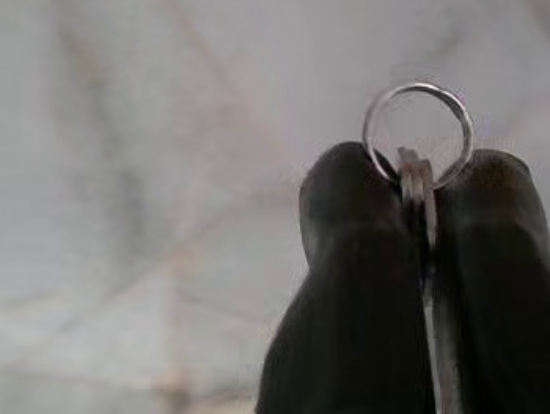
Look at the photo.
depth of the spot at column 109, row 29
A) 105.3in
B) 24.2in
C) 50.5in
B) 24.2in
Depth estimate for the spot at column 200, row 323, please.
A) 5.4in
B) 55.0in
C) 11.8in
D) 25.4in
D) 25.4in
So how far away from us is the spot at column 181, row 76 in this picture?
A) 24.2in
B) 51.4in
A) 24.2in
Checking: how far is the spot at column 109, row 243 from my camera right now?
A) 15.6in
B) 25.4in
B) 25.4in
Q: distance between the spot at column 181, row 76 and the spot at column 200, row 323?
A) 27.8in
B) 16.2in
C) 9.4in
C) 9.4in
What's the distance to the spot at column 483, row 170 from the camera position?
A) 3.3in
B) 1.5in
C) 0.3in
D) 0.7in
A) 3.3in
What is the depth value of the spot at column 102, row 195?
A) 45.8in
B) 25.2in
B) 25.2in
